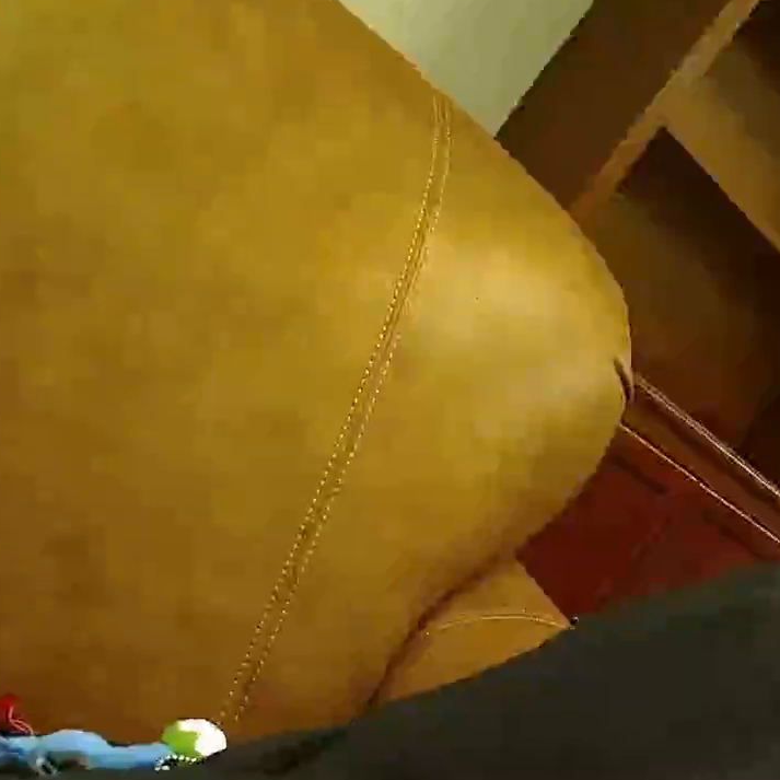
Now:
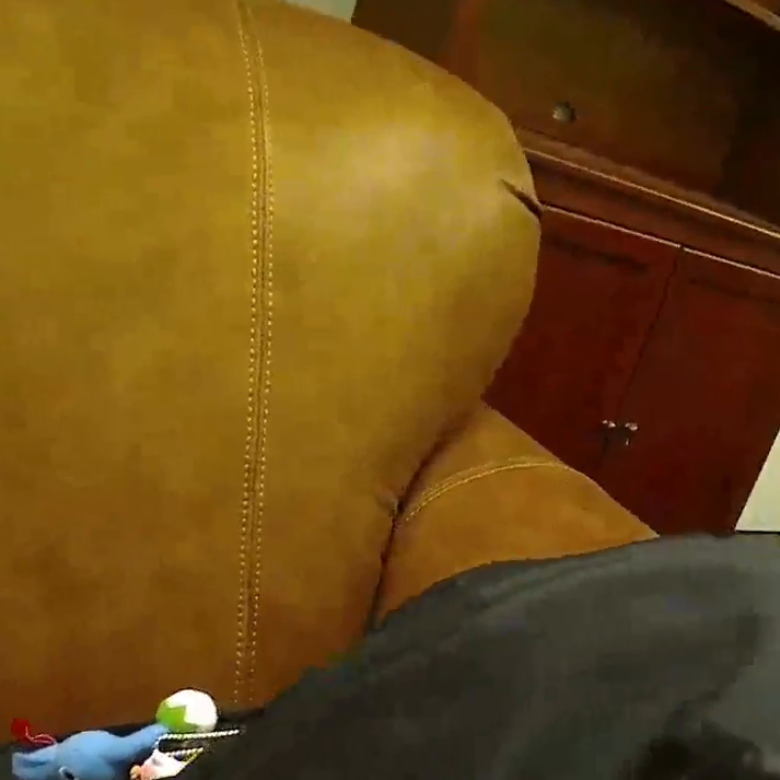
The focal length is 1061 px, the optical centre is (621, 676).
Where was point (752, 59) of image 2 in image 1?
out of view
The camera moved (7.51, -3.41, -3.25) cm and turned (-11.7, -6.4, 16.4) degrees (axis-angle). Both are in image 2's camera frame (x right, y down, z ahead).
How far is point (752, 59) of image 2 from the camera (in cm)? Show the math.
Same point in image 1: out of view, so can't triangulate
Depth by eye: about 203.4 cm
